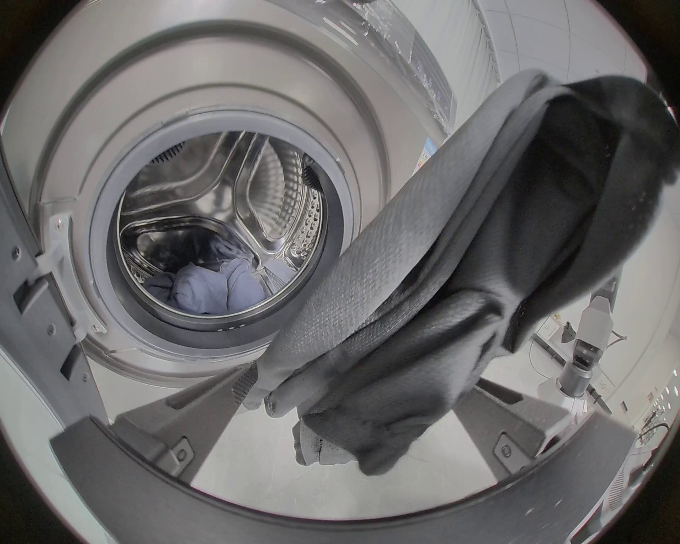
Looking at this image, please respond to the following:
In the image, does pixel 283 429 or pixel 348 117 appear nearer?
pixel 348 117

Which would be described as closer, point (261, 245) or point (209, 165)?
point (209, 165)

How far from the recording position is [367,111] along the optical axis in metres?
0.16

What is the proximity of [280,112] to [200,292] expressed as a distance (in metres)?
0.34

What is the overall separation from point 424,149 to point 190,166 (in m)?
0.44

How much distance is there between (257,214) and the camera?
1.461 feet

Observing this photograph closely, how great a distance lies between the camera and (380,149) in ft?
0.68

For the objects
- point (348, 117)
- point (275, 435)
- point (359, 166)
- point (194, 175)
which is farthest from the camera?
point (275, 435)

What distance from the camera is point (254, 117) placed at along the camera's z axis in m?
0.11

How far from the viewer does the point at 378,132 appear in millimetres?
188

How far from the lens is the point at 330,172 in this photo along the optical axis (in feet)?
0.61

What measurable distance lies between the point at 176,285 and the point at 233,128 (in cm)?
35.1

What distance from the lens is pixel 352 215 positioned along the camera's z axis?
24.9cm

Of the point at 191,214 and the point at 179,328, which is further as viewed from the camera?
the point at 191,214

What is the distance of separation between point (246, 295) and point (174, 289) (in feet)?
0.56

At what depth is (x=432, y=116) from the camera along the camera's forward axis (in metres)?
0.21

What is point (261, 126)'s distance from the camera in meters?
0.12

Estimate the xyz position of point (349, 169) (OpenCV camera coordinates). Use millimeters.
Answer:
(11, -124, 206)

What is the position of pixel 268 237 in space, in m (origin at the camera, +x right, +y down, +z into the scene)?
(-0.211, -0.097, 0.517)

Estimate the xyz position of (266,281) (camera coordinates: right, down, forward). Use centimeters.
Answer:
(-21.0, 3.2, 50.9)

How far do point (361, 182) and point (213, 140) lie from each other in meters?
0.33

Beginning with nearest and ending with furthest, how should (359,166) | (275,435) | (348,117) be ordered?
(348,117) < (359,166) < (275,435)

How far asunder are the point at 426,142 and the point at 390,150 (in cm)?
9.4
